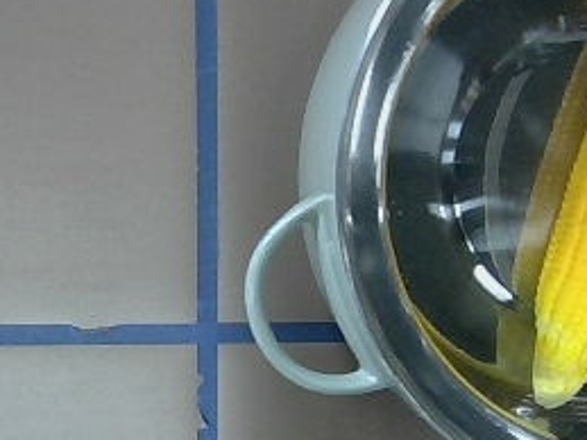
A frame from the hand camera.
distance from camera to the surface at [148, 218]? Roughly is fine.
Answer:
It's about 19 inches away.
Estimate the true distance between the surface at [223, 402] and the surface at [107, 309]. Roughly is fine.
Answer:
Approximately 3 inches.
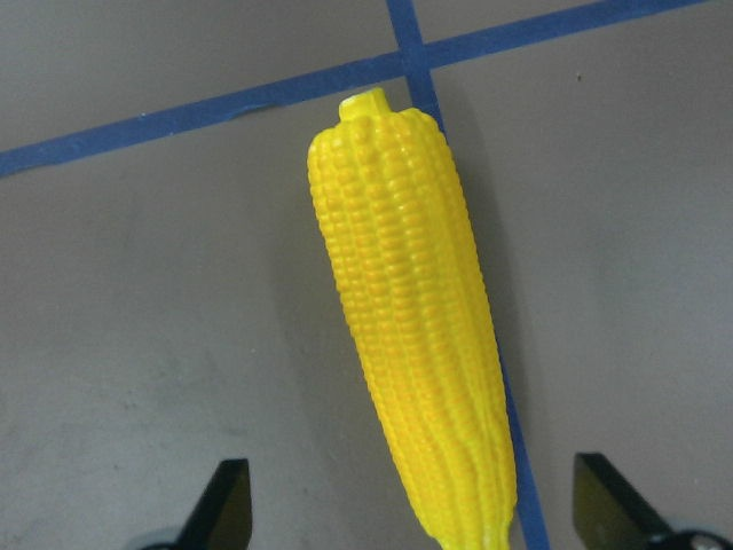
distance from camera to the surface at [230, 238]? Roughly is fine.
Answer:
It's about 8 inches away.
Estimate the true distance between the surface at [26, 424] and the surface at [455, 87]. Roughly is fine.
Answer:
Approximately 8 inches.
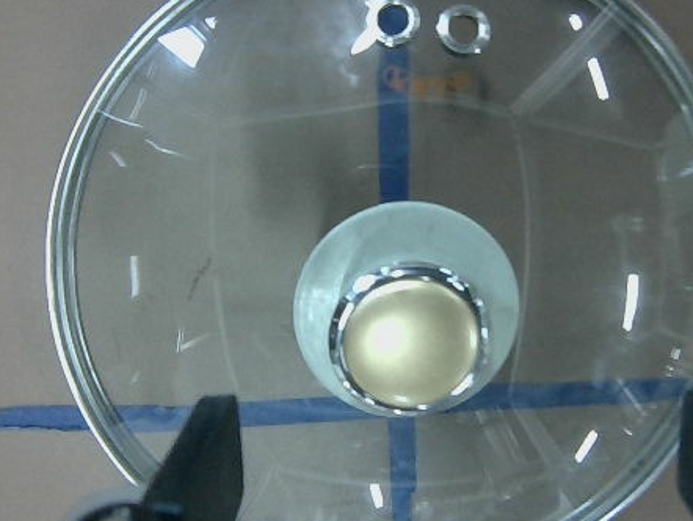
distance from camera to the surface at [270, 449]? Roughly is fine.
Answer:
It's about 10 inches away.
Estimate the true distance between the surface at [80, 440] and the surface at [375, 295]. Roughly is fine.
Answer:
Approximately 5 inches.
